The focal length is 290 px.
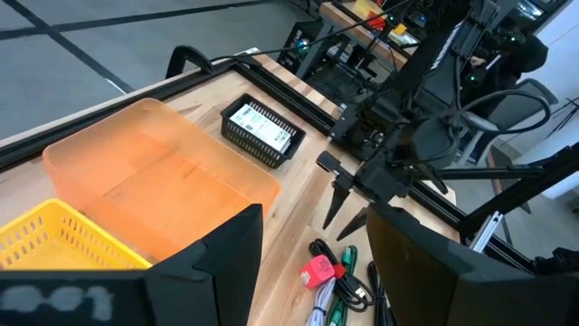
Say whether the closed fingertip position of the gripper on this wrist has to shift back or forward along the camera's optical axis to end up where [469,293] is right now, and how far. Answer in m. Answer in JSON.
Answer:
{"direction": "back", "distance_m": 0.056}

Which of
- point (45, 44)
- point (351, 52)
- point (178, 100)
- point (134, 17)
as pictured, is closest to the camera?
point (178, 100)

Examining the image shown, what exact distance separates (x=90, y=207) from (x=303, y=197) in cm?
34.4

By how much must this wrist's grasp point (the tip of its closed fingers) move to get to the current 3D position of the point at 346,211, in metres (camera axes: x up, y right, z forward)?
(-0.074, 0.102, 0.492)

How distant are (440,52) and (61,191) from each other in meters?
0.56

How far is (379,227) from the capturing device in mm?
93

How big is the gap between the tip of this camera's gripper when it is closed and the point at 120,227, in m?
0.34

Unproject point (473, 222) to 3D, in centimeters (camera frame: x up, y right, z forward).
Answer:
(-14.0, 45.1, 72.1)

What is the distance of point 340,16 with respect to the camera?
1827 millimetres

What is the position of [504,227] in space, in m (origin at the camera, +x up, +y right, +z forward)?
(-0.579, 1.997, 2.724)

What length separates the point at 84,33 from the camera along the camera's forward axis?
72.17 inches

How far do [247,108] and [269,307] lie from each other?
386mm

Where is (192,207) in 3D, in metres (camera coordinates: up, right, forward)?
(-0.063, -0.149, 0.440)

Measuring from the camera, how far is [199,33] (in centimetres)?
254.0

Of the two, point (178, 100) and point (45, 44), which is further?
point (45, 44)

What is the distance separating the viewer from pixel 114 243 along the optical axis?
30.2 centimetres

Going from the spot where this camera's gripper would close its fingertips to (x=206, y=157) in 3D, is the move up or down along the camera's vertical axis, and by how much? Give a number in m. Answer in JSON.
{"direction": "up", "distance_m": 0.034}

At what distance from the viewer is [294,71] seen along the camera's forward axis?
258.4 cm

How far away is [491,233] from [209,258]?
79.8 cm

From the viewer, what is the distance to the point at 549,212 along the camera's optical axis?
3.57 metres

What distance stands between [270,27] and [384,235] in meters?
3.71

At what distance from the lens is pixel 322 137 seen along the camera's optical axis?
0.76 meters

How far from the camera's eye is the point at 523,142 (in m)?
4.03

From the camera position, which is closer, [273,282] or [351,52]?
[273,282]

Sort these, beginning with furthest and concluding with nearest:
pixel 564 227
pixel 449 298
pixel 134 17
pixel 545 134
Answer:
pixel 545 134
pixel 564 227
pixel 134 17
pixel 449 298

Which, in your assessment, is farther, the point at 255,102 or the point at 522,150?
the point at 522,150
